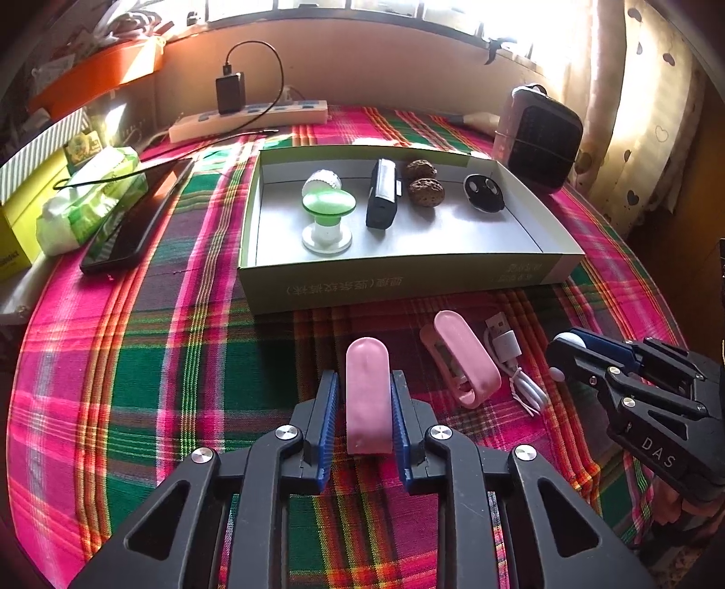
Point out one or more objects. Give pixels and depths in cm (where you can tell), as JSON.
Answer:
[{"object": "power strip", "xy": [208, 124], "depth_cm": 30.4}, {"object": "green-topped stand", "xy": [327, 214], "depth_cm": 15.3}, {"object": "black round disc", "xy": [484, 191], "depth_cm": 22.8}, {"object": "wipes pack", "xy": [90, 198]}, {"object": "phone", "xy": [135, 218], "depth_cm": 17.6}, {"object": "green box", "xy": [408, 283], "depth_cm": 14.8}]

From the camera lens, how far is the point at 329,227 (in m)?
0.169

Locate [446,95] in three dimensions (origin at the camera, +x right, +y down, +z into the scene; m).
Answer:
(0.178, -0.450, 0.446)

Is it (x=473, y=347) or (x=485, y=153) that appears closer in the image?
(x=473, y=347)

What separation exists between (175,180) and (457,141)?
0.406 m

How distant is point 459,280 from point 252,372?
12.5 cm

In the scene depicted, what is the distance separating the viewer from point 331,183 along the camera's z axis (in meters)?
0.186

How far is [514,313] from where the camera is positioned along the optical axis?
16.7 centimetres

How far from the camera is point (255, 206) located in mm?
173

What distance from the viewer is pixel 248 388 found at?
12.2 centimetres

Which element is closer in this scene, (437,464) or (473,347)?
(437,464)

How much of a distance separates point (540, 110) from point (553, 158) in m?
0.066

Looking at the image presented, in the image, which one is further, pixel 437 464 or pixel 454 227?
pixel 454 227

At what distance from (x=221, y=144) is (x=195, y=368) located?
31.5 centimetres

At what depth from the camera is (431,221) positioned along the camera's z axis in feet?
0.696

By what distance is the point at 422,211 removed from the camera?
0.219 meters

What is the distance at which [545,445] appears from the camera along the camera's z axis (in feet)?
0.377

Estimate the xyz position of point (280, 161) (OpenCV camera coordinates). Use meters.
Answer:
(-0.070, -0.125, 0.209)
